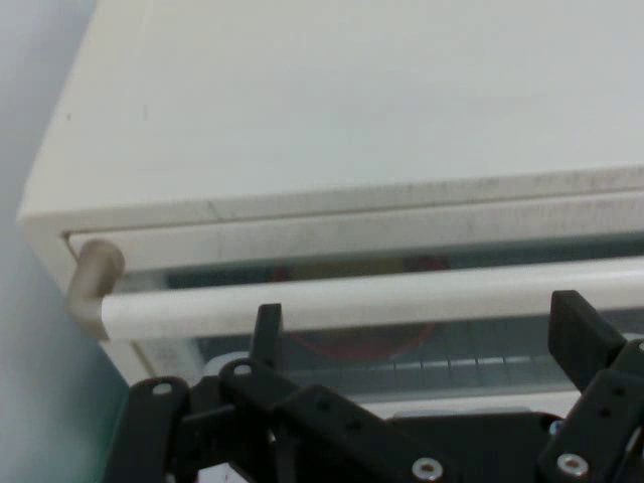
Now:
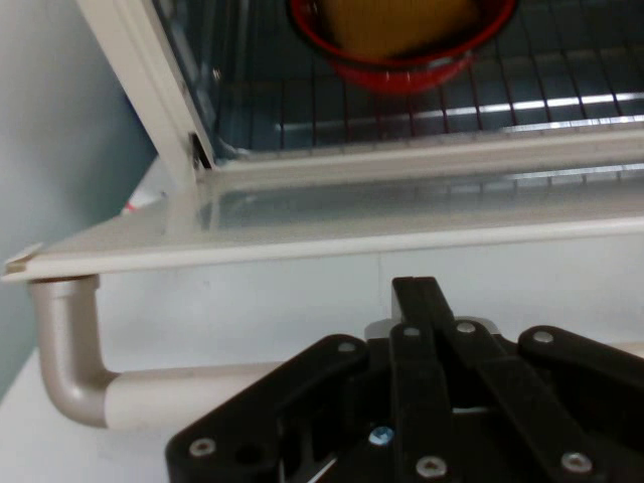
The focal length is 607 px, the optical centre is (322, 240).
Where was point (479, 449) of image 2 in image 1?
on the gripper
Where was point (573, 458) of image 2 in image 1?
on the gripper
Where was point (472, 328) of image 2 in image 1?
on the gripper
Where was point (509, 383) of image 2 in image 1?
on the gripper
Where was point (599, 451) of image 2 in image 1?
on the gripper
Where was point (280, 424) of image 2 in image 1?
on the gripper
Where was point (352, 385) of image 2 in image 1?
moved
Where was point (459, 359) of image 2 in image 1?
on the gripper
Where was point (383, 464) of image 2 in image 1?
on the gripper
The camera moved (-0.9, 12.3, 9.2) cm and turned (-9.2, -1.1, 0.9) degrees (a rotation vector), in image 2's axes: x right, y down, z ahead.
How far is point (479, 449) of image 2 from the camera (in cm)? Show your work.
Match in image 1: it moves with the camera, so can't triangulate
Depth ≈ 11.1 cm
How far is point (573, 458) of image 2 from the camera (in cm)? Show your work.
Match in image 1: it moves with the camera, so can't triangulate
Depth ≈ 9.5 cm
